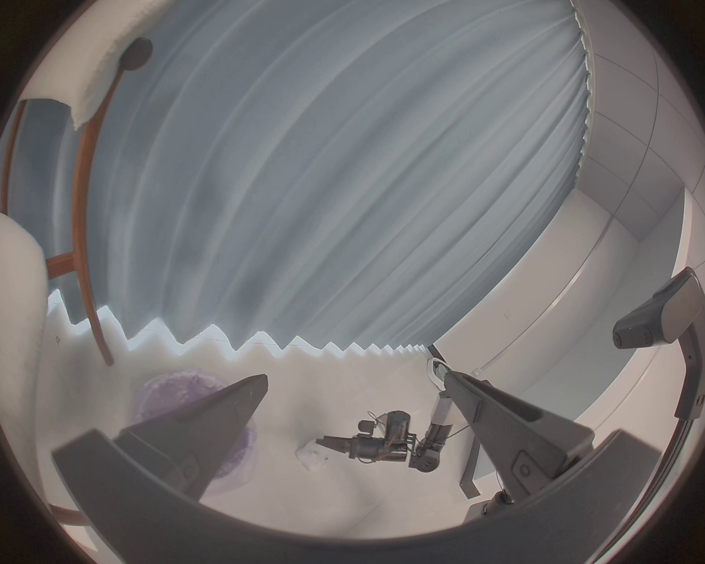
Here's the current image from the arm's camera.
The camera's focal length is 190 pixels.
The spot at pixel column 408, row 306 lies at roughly 105.8cm from the camera.
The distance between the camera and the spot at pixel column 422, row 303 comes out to 112.1cm.
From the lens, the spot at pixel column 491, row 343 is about 179.8cm away.
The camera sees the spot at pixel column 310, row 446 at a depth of 55.1cm.
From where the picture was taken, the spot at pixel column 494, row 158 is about 54.3cm away.
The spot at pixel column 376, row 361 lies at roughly 130.0cm from the camera.
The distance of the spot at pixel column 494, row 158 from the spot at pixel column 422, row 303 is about 84.2cm.
